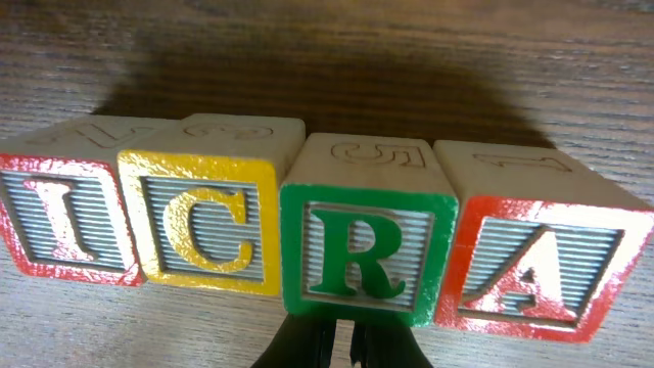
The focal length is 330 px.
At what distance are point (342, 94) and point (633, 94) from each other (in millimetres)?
64

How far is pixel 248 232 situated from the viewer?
63mm

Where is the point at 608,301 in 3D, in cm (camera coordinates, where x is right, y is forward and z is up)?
(5.1, 5.9, -2.1)

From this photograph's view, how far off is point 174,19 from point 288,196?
53mm

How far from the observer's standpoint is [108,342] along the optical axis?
12.8cm

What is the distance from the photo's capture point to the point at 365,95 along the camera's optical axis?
7.9cm

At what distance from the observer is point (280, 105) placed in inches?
3.22

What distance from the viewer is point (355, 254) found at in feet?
0.199

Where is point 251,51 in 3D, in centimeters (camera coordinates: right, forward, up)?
(-1.7, 7.7, 3.1)

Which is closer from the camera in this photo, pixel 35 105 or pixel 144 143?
pixel 144 143

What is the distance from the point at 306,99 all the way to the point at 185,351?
4.18 inches

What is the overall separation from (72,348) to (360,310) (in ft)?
0.438

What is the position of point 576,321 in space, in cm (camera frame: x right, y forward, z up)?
(4.8, 6.2, -2.6)

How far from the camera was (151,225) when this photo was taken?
6.4 centimetres

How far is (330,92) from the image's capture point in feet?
0.260

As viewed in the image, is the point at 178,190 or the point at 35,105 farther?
the point at 35,105

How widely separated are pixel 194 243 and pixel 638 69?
0.099 meters

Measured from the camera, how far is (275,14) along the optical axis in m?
0.074

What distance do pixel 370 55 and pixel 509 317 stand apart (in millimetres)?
61

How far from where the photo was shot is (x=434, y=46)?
0.073 metres
